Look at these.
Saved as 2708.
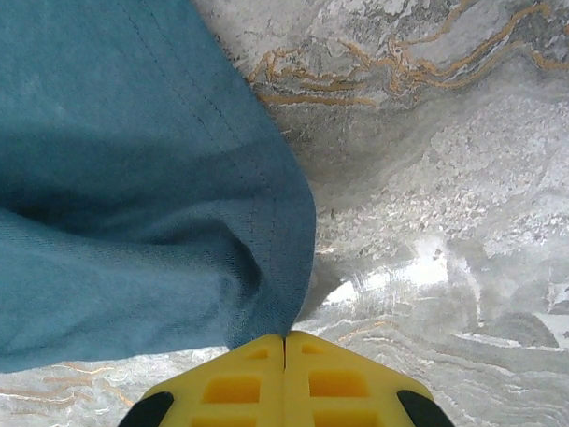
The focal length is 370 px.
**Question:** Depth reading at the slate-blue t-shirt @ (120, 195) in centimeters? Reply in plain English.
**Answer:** The depth is 13.2 centimeters.

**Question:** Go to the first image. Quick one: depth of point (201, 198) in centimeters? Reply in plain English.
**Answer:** Somewhere near 13.0 centimeters.

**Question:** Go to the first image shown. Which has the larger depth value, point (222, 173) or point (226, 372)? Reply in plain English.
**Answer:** Point (222, 173) is the farther one.

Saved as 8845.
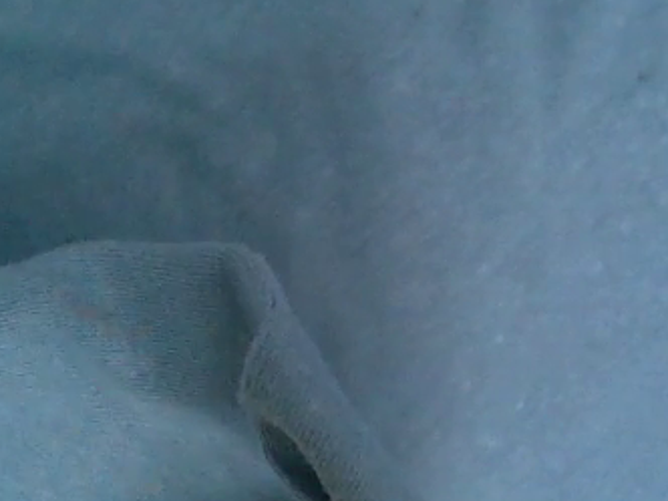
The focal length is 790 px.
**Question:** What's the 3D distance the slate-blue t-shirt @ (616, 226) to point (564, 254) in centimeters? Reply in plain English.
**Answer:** ~1.9 centimeters

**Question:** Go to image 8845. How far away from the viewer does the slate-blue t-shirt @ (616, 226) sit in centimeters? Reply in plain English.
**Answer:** Maybe 23.2 centimeters.

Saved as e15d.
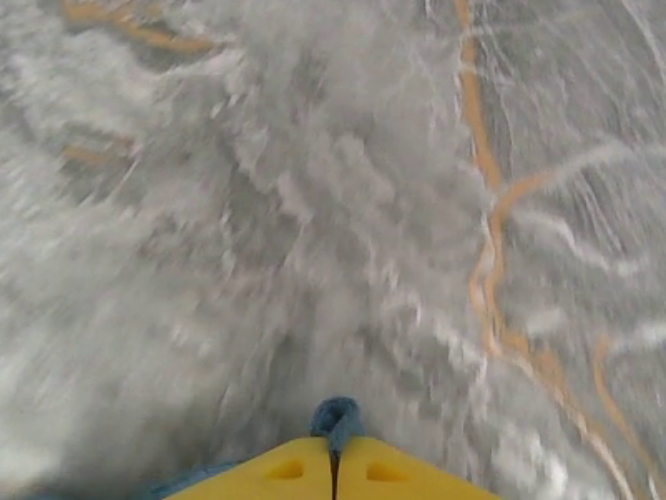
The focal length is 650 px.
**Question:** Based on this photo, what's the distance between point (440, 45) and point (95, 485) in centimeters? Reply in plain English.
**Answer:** Best guess: 9.5 centimeters.

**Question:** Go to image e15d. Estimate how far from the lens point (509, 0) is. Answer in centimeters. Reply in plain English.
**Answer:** About 11.0 centimeters from the camera.

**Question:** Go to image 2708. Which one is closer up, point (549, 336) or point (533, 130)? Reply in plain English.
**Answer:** I'd say point (533, 130).

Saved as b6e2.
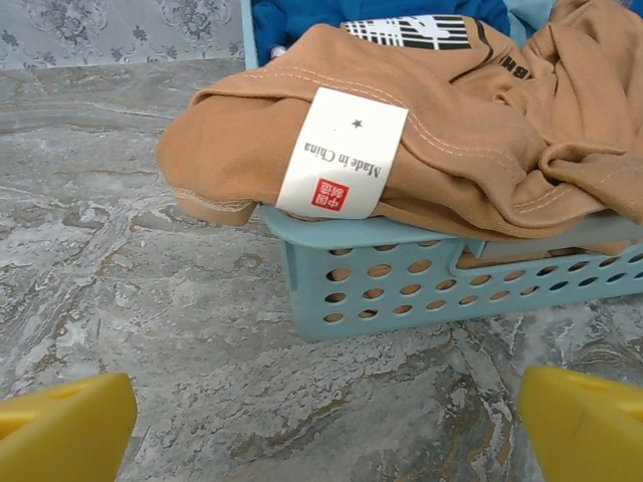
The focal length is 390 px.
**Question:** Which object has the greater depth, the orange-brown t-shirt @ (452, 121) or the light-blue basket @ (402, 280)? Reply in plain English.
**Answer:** The light-blue basket is more distant.

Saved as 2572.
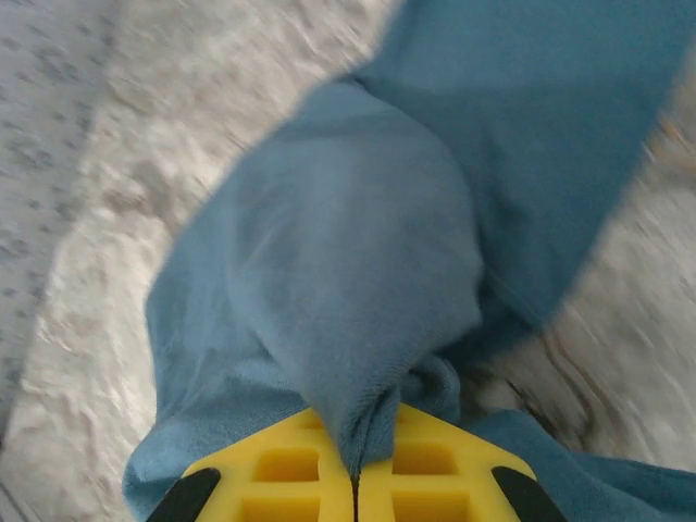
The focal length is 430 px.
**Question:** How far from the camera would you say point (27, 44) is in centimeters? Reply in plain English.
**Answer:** 49.1 centimeters, roughly.

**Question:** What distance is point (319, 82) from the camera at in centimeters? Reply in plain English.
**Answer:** The depth is 32.0 centimeters.

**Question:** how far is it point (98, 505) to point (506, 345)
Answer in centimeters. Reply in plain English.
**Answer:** Looks like 39.9 centimeters.

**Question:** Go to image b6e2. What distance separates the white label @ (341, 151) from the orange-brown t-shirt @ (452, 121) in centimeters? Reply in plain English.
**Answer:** The distance is about 4.1 centimeters.

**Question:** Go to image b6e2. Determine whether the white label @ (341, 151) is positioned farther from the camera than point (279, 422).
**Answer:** No

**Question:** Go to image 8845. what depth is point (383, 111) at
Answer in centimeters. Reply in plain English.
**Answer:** Somewhere near 20.6 centimeters.

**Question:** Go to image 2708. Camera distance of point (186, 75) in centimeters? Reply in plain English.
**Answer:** 11.6 centimeters from the camera.

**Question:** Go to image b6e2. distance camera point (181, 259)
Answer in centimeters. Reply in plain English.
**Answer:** Roughly 20.9 centimeters.

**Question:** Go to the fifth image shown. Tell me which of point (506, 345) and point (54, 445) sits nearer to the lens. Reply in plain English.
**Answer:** It's point (506, 345).

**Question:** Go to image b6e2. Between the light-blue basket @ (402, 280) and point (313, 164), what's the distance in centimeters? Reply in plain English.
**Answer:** It comes to 6.4 centimeters.

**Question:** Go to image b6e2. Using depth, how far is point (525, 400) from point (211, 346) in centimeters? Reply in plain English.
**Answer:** Around 12.9 centimeters, point to point.

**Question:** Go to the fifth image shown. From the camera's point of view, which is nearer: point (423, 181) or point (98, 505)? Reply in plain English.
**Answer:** It's point (423, 181).

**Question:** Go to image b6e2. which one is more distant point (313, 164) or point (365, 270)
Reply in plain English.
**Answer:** Point (365, 270) is further away.

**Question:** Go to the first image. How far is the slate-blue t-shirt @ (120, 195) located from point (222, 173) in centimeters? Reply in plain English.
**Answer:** Roughly 3.9 centimeters.

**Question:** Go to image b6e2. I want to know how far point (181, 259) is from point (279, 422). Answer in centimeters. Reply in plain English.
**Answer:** It's about 10.1 centimeters.

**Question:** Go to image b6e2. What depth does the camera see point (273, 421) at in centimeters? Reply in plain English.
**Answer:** Somewhere near 15.5 centimeters.

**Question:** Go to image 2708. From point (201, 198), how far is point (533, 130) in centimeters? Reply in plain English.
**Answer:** The distance is about 11.1 centimeters.

